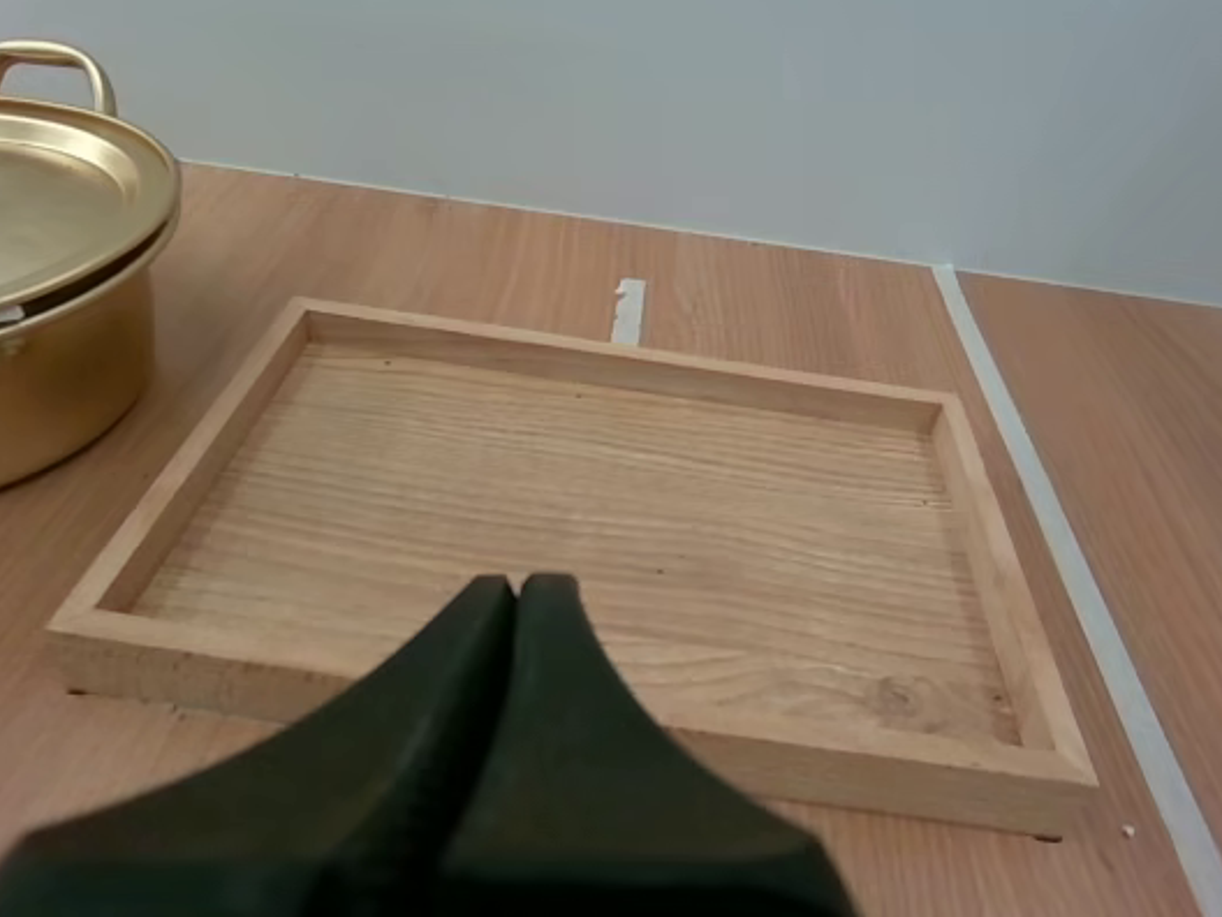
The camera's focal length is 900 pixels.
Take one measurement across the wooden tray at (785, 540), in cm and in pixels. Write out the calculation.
Physical size ≈ 25.9 cm
Edges: (152, 489), (1037, 622)
Size in the image = √((1037 − 152)² + (622 − 489)²) = 895 px
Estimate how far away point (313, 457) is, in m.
0.298
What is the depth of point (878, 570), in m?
0.287
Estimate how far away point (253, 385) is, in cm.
30.4
